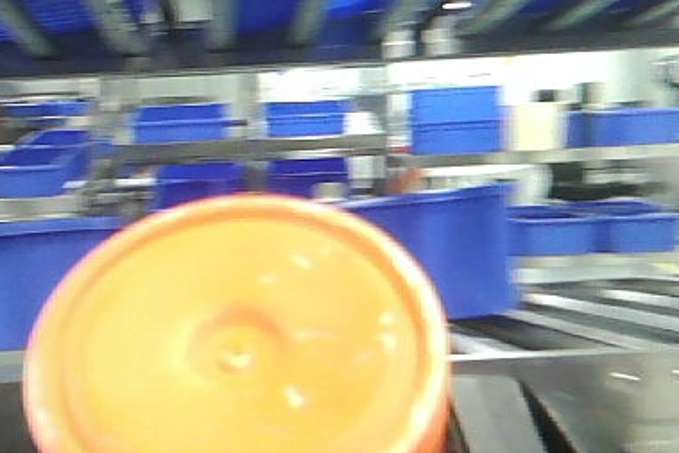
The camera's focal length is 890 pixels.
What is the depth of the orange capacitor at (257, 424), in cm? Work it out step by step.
Physical size ~ 4.3 cm
Opposite edges: (27, 424), (446, 424)
Apparent size = 446 - 27 = 419 px
Distance from the camera = focal length * physical size / apparent size = 890 * 4.3 / 419 = 9.1 cm
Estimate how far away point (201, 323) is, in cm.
9.6
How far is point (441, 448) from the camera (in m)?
0.096
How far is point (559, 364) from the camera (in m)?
0.794
